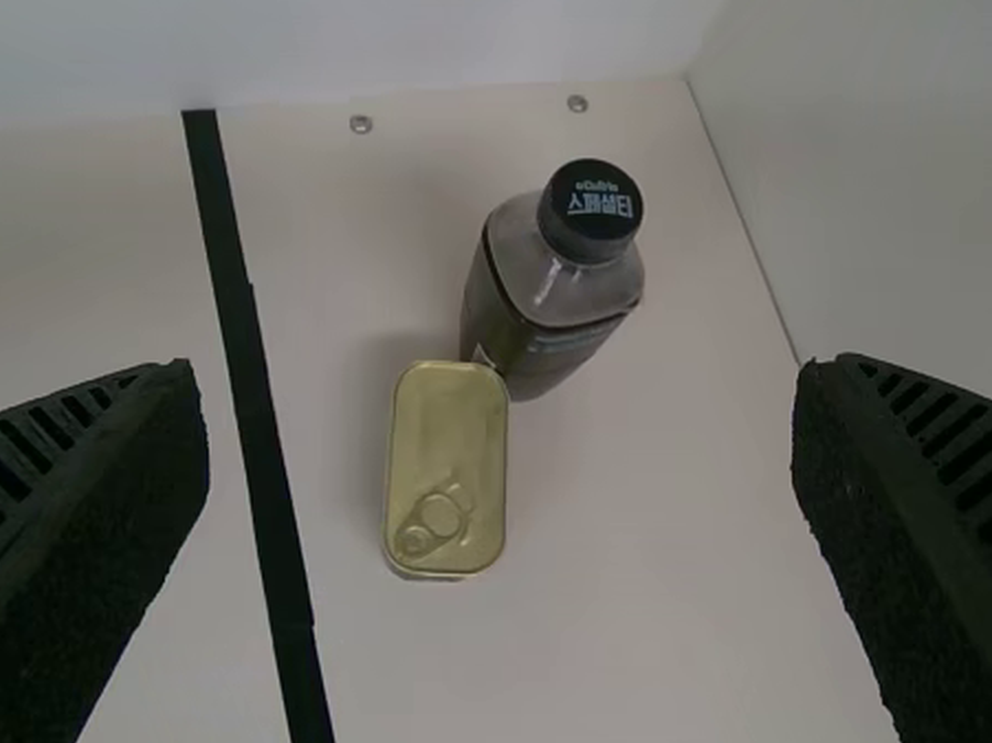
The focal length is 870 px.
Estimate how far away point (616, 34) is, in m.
0.54
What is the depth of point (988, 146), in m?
0.38
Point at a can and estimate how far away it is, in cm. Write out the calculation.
Position in the image: (445, 480)
Edges: (443, 579), (447, 361)
Span in pixels = √((447 − 443)² + (579 − 361)²) = 218 px
Actual span ≈ 10.1 cm
Depth = focal length × actual span / span in pixels = 870 × 10.1 / 218 = 40.3 cm
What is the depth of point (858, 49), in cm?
44.2
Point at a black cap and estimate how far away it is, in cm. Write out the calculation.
Position in the image: (592, 205)
Edges: (565, 255), (615, 167)
Span in pixels = √((615 − 565)² + (255 − 167)²) = 101 px
Actual span ≈ 4.1 cm
Depth = focal length × actual span / span in pixels = 870 × 4.1 / 101 = 35.3 cm
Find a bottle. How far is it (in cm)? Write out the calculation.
Position in the image: (557, 271)
Edges: (489, 216), (615, 329)
Span in pixels = √((615 − 489)² + (329 − 216)²) = 169 px
Actual span ≈ 7.4 cm
Depth = focal length × actual span / span in pixels = 870 × 7.4 / 169 = 38.1 cm
